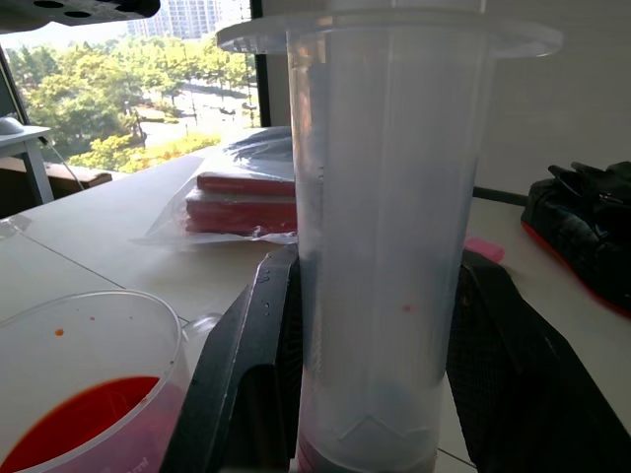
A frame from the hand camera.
Pixel (181, 235) appears at a camera distance of 47.8 centimeters.
Between pixel (73, 326) and the barrel seen at (380, 227), the lens is nearest to the barrel seen at (380, 227).
Going straight from the bagged red packet seen at (245, 201) to the barrel seen at (380, 227) covers 39.0 centimeters.
The real-world distance between pixel (362, 171) and pixel (181, 235) is approximately 44.4 centimeters.
The real-world distance between pixel (147, 246) and pixel (242, 310) is approximately 45.3 centimeters.
